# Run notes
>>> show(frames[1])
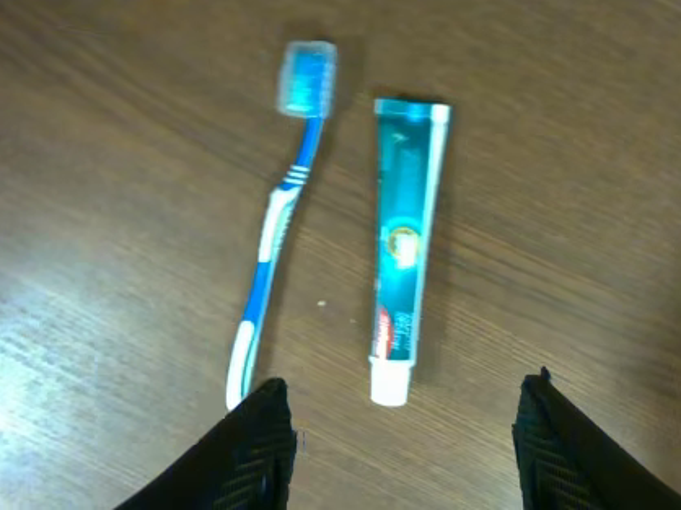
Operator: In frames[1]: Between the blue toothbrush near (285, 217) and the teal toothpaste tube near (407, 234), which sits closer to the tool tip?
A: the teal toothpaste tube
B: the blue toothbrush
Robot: A: the teal toothpaste tube
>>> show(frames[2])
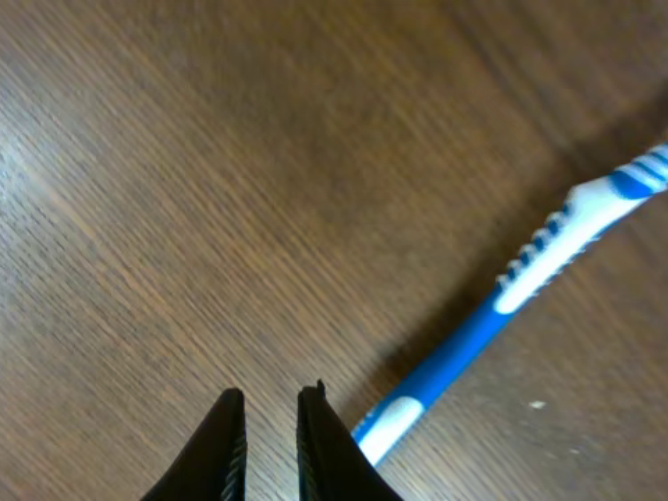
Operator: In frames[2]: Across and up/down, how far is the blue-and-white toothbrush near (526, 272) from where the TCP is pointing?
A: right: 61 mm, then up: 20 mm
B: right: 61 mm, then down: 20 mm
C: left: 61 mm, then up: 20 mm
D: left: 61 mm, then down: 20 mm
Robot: A: right: 61 mm, then up: 20 mm
